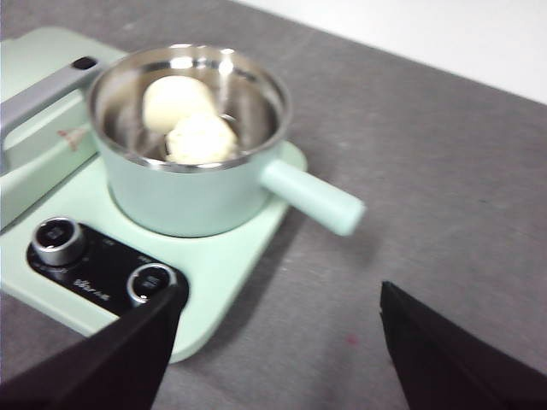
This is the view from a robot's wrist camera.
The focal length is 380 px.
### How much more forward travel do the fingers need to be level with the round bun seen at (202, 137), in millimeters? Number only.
206

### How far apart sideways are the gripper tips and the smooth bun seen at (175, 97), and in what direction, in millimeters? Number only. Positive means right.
-90

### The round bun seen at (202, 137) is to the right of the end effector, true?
no

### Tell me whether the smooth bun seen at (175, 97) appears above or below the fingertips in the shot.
above

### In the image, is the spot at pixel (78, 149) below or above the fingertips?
above

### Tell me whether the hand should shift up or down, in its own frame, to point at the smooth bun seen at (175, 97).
up

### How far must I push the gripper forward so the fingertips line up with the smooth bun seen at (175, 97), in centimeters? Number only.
23.9

